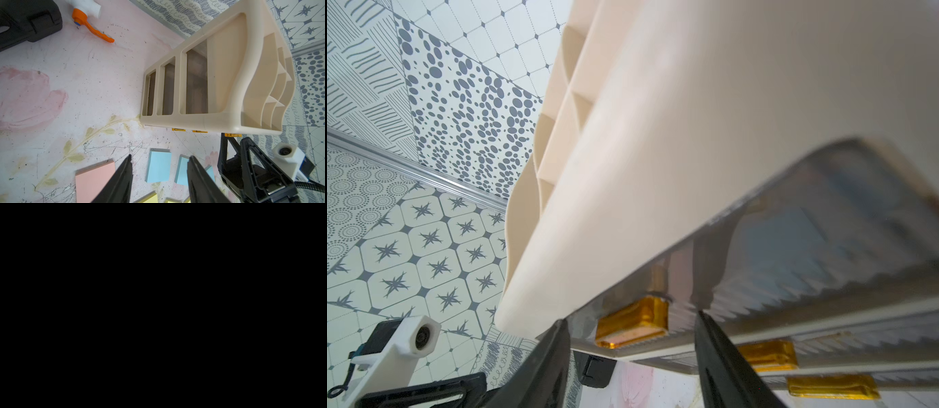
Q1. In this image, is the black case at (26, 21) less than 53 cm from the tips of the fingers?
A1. Yes

